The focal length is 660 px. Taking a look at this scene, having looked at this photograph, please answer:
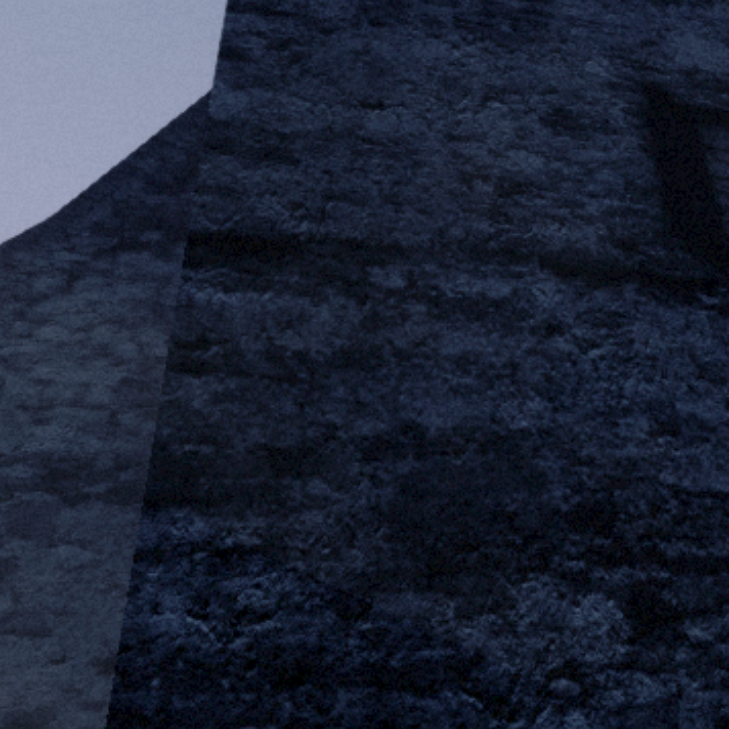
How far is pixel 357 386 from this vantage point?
164cm

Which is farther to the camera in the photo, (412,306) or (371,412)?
(412,306)

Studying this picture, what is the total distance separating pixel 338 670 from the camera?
1304mm

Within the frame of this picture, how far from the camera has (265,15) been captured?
2.32 m

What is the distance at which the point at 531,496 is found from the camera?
1.51m

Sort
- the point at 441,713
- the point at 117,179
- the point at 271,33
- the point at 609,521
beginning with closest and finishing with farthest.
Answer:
the point at 441,713 → the point at 609,521 → the point at 271,33 → the point at 117,179

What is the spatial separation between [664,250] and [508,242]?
0.50 m

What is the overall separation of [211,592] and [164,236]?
13.3 ft

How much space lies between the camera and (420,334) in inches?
68.1

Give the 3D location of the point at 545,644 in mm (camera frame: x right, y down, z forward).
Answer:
(395, 613, 1340)

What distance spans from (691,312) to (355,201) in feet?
3.38

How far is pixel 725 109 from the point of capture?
232cm

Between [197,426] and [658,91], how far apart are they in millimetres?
1987

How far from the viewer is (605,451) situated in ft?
5.20

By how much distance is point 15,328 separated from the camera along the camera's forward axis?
4.59 metres

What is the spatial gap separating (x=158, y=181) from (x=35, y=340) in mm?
1528

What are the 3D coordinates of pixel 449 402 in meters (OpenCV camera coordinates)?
(0.22, 0.10, 1.63)

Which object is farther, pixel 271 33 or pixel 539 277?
pixel 271 33

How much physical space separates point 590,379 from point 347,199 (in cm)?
86

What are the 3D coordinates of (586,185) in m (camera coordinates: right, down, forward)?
(0.71, -0.57, 2.06)

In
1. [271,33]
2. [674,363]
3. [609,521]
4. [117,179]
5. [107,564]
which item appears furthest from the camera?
[117,179]

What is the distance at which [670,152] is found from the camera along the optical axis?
7.14 feet

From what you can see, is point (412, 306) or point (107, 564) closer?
point (412, 306)
